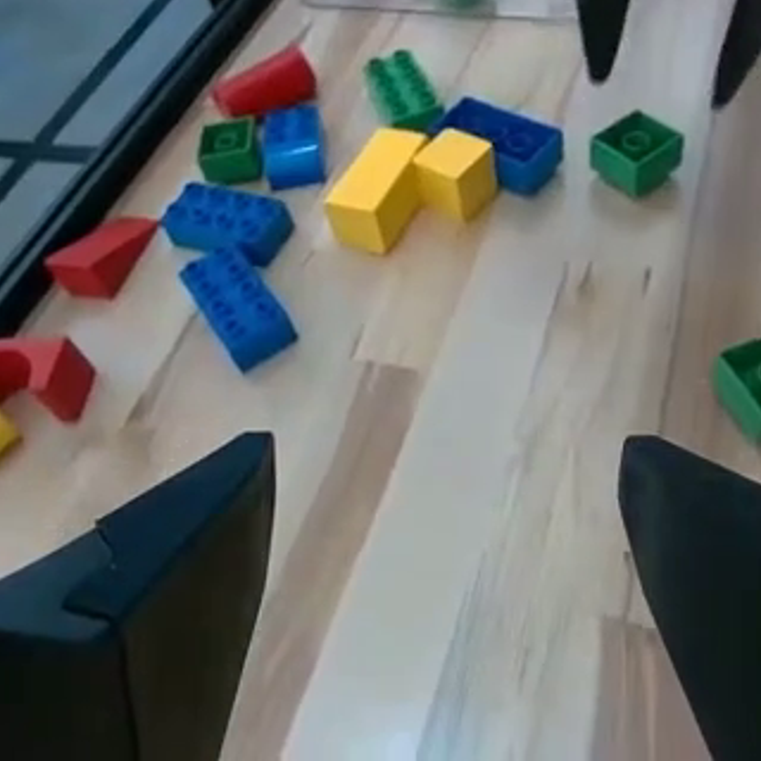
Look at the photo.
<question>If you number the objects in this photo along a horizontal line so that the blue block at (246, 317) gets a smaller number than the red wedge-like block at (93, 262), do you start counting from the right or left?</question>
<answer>right</answer>
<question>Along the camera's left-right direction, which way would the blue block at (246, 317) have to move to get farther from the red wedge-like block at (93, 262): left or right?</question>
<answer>right</answer>
